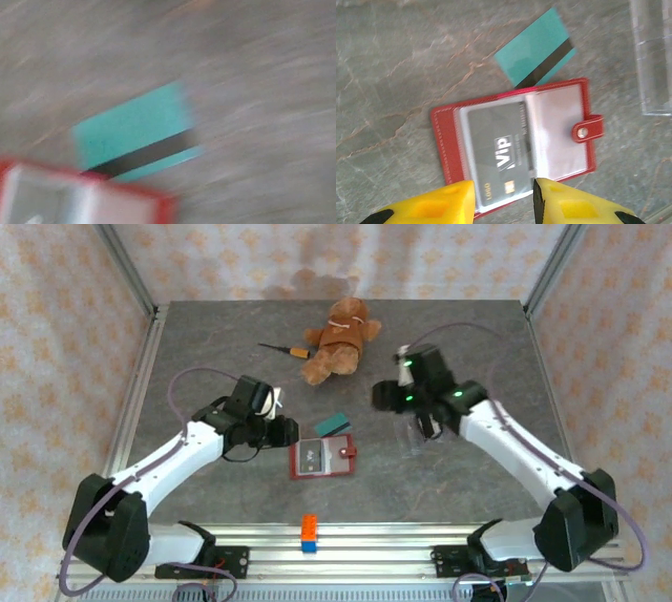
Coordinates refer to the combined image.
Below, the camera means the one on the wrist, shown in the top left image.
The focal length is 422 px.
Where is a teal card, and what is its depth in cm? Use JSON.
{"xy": [139, 132], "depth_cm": 29.4}
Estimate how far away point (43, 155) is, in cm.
32.0
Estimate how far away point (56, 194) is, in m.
0.296
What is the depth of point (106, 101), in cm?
30.8
